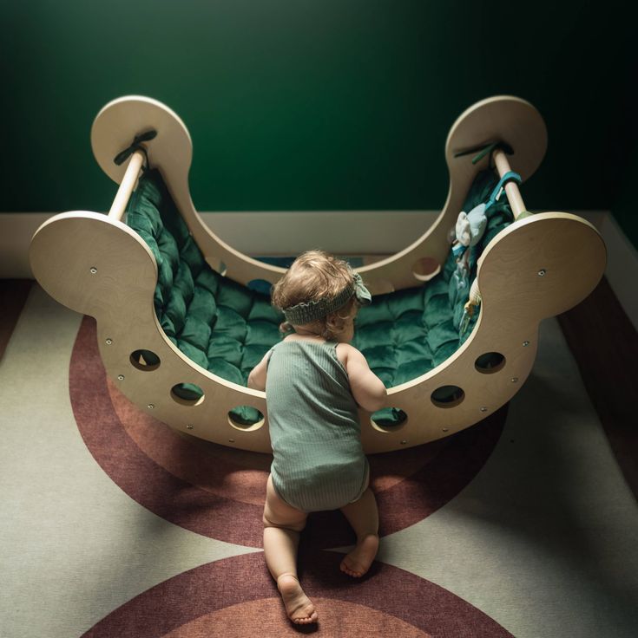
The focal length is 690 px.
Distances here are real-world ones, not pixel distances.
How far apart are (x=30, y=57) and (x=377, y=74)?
103 cm

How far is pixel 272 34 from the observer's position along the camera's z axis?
2.00 meters

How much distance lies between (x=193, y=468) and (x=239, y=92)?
1.14 m

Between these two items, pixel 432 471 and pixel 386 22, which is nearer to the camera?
pixel 432 471

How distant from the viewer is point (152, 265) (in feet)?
4.45

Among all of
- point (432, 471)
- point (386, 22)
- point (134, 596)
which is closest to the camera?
point (134, 596)

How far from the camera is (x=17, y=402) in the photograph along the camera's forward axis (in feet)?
5.99

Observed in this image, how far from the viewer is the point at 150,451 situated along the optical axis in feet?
5.58

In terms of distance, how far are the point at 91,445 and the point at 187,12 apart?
123cm

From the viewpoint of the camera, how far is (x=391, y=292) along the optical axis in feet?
6.53

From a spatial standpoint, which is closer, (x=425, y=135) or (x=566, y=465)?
(x=566, y=465)

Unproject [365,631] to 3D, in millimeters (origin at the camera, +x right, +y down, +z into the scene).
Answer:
(92, 613, 1344)

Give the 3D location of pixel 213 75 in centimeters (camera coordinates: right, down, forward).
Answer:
(-32, -73, 206)

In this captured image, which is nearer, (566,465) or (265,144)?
(566,465)

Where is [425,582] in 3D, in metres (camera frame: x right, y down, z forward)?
(0.22, 0.55, 1.43)

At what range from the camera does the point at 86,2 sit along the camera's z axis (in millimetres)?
1934

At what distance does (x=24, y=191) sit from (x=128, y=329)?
3.54 ft

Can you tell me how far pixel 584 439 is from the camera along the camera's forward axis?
5.70 ft

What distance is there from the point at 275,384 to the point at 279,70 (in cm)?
109

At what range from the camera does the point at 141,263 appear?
53.1 inches

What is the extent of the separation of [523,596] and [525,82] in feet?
4.85

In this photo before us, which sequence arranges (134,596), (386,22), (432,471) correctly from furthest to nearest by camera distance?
(386,22)
(432,471)
(134,596)

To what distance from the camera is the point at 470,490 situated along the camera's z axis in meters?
1.61
